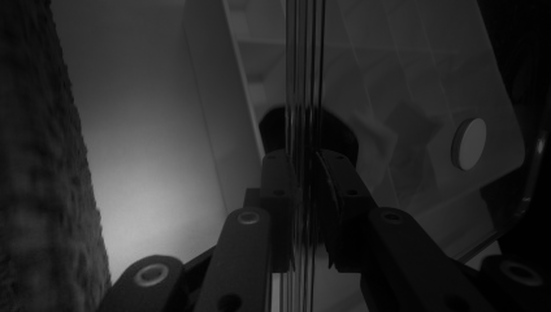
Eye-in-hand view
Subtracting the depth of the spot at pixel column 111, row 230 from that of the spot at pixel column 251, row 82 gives 2.4 inches.
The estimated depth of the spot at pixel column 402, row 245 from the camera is 2.4 inches.
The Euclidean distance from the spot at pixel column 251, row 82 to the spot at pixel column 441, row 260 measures 7.3 inches.
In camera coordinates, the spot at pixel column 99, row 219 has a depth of 6.0 inches.
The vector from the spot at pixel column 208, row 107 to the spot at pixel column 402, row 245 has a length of 5.8 inches.
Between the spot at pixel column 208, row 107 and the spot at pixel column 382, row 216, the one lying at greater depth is the spot at pixel column 208, row 107.
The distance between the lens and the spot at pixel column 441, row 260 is 2.2 inches.
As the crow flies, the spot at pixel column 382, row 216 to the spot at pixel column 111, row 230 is 5.8 inches.
